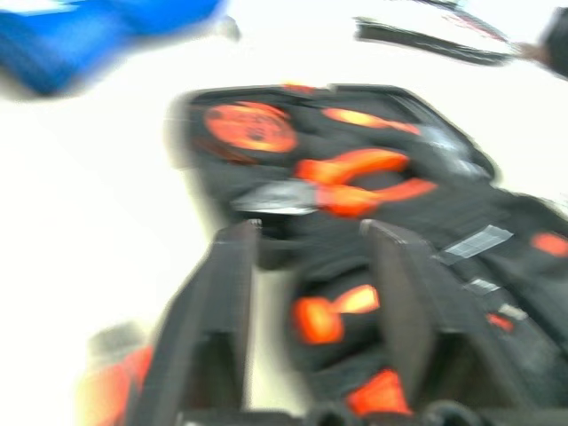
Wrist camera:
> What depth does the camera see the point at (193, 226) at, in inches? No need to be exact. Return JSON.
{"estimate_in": 7}
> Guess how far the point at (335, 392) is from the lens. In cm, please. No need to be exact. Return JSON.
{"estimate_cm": 14}
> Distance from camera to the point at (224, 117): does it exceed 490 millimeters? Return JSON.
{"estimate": false}
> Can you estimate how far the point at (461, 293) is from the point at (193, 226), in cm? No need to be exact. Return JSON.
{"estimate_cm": 14}
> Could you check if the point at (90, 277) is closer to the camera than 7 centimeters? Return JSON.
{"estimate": false}
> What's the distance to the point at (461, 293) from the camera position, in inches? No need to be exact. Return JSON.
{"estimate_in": 3}
